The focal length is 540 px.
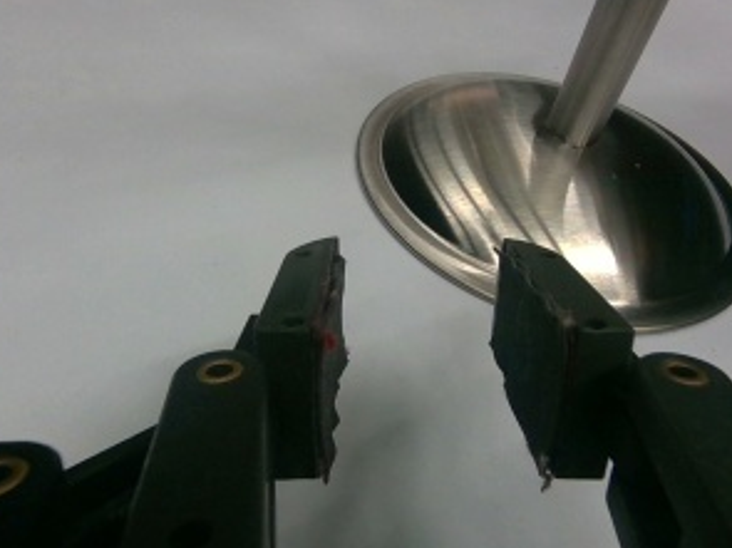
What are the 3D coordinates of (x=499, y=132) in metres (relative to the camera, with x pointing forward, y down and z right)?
(0.207, -0.055, 0.052)

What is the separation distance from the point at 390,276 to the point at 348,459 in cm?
5.8

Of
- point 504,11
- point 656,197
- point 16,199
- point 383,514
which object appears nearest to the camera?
point 383,514

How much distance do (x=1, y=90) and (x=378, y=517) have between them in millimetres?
205

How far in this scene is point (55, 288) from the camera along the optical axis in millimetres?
144

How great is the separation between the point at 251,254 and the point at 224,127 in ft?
0.219

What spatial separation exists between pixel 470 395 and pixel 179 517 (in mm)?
97

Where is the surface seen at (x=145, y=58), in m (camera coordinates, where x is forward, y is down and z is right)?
(0.230, -0.093, -0.095)

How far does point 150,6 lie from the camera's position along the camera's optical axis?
10.40 inches

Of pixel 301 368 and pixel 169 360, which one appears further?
pixel 169 360

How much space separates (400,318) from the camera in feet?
0.494

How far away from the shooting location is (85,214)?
0.163m

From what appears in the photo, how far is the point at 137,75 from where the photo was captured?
0.219 metres

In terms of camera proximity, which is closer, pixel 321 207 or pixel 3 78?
pixel 321 207

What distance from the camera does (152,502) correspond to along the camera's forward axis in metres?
0.052

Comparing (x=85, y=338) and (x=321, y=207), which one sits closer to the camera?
(x=85, y=338)

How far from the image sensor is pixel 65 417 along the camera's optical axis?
12.1 centimetres

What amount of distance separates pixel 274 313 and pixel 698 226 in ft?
0.559

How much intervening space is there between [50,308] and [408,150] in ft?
0.409

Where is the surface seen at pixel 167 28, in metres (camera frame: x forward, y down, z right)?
(0.249, -0.114, -0.092)

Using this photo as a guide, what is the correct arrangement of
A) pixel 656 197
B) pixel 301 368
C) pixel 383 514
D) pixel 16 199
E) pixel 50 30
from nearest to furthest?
pixel 301 368
pixel 383 514
pixel 16 199
pixel 656 197
pixel 50 30

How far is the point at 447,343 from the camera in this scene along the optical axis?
0.147 metres

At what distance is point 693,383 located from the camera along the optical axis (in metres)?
0.065
